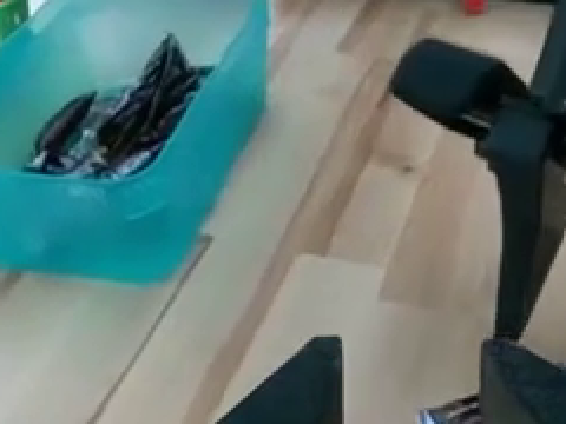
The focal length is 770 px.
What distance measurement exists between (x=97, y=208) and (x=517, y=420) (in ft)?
0.855

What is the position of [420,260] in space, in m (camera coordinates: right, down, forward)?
(0.064, 0.022, 0.347)

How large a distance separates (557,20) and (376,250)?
0.535 ft

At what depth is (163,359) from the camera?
1.052ft

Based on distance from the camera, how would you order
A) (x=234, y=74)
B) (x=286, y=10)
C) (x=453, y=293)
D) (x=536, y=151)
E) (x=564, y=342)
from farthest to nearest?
(x=286, y=10) > (x=234, y=74) > (x=453, y=293) > (x=564, y=342) > (x=536, y=151)

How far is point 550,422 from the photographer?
7.6 centimetres

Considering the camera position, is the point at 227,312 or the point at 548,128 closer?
the point at 548,128

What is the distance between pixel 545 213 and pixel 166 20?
27.5cm

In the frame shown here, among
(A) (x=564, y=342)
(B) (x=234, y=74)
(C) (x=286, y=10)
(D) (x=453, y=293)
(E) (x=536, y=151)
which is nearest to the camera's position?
(E) (x=536, y=151)

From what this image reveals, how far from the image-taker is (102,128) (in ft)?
1.295

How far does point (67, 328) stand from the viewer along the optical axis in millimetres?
341

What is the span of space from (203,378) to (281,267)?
0.068 meters

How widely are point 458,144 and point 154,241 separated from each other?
17.4 centimetres

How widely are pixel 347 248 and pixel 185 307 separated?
0.080 m

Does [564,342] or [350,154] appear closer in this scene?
[564,342]

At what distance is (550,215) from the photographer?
273mm

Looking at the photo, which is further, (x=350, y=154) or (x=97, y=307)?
(x=350, y=154)

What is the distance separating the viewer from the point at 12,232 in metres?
0.349

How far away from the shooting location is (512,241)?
0.886ft

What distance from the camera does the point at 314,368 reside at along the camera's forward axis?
9.2 cm

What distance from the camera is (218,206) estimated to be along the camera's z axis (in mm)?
393

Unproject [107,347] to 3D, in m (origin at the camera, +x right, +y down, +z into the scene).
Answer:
(-0.074, 0.058, 0.329)

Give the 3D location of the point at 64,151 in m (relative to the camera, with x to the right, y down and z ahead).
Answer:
(-0.115, -0.032, 0.418)
